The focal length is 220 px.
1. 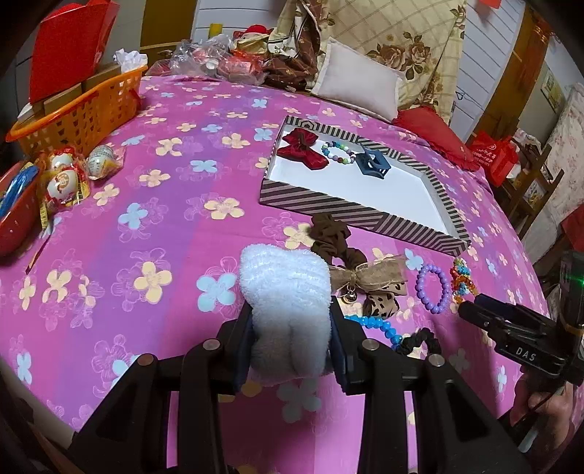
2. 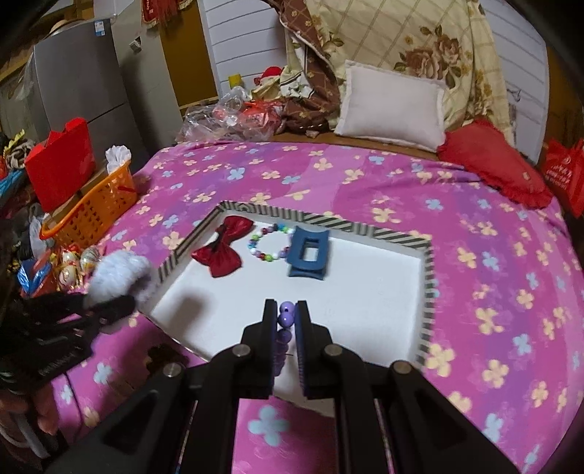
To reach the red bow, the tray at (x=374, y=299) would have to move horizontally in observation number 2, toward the left.
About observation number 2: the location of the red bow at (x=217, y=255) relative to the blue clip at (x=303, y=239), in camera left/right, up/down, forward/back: 0.116 metres left, 0.022 metres down and 0.017 metres forward
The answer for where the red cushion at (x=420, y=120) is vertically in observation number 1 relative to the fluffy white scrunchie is up.
